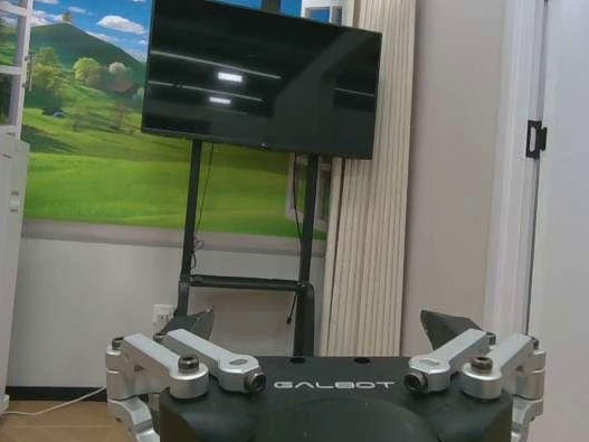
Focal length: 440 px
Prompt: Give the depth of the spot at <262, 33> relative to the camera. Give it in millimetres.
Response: Approximately 1791 millimetres.

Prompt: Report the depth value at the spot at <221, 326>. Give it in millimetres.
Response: Approximately 2044 millimetres.

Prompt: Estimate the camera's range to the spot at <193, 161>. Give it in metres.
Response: Approximately 1.862 metres.

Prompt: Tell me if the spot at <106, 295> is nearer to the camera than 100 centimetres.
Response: Nope.

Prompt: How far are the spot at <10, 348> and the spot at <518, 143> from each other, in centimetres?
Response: Approximately 215.8 centimetres.

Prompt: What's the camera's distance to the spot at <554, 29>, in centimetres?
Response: Approximately 144.7 centimetres.

